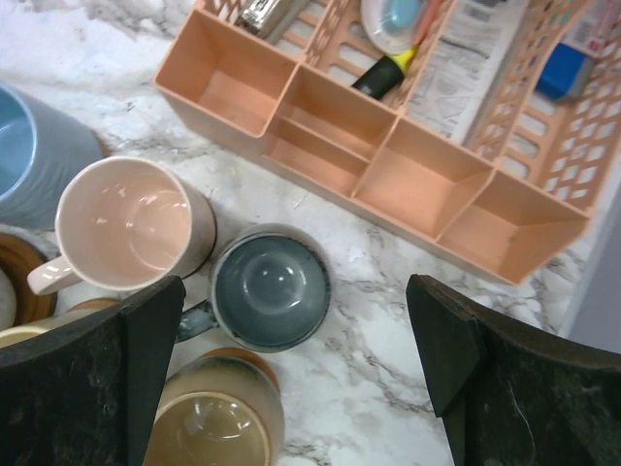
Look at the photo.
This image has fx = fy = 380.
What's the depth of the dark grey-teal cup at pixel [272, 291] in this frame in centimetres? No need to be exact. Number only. 33
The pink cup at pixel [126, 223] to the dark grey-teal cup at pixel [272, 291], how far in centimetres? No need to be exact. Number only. 13
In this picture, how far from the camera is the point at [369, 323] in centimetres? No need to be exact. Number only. 35
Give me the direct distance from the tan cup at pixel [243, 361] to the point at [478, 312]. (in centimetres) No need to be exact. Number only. 23
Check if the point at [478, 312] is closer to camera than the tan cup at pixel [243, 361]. Yep
